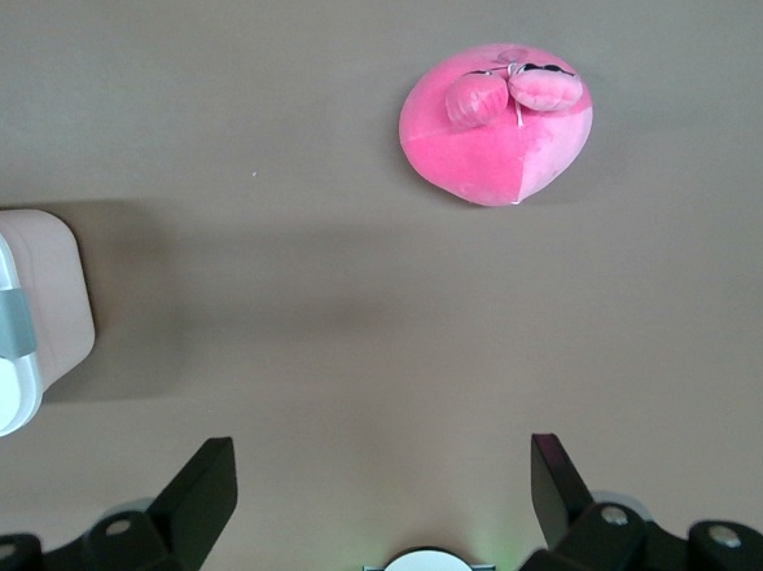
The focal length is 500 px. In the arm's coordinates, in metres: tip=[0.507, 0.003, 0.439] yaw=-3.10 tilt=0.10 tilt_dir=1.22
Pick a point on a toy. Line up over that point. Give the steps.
Toy: pixel (496, 121)
Where the gripper would land: (418, 236)
Offset right in the picture ≈ 0.070 m
Offset up in the picture ≈ 0.121 m
Picture right, in the arm's axes = (cos(yaw), sin(yaw)) = (cos(-3.10), sin(-3.10)) = (-0.999, -0.042)
Picture up, in the arm's axes = (-sin(yaw), cos(yaw)) = (0.042, -0.999)
Move = offset right · picture right + offset up · picture up = 0.070 · (-0.999, -0.042) + 0.121 · (0.042, -0.999) = (-0.065, -0.124) m
Target = tip + move = (0.507, 0.003) + (-0.065, -0.124) = (0.442, -0.121) m
Length of the move = √((-0.065)² + (-0.124)²) = 0.140 m
Lined up before moving (within 0.02 m)? 0.140 ≥ 0.02, so no
